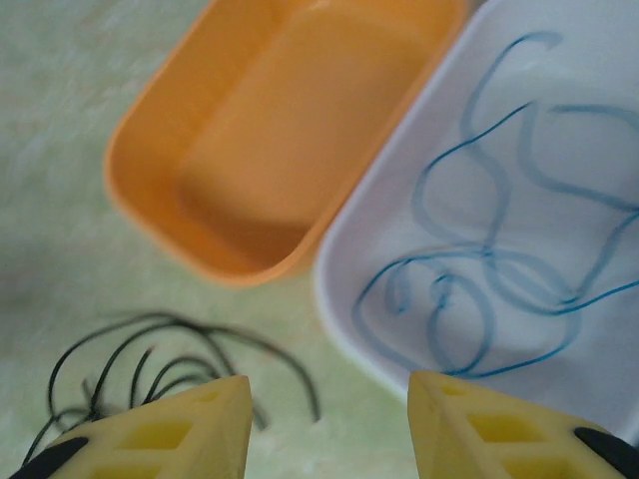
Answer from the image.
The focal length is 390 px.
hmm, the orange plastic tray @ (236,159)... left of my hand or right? Left
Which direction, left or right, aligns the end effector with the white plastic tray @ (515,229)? Right
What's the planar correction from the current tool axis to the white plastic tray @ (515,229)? Right 0.122 m, down 0.025 m
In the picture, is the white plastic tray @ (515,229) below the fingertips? No
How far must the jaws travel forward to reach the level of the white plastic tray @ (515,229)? 0.159 m
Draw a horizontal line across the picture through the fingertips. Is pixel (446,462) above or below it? Below
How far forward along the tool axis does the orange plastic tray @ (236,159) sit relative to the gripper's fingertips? 0.234 m
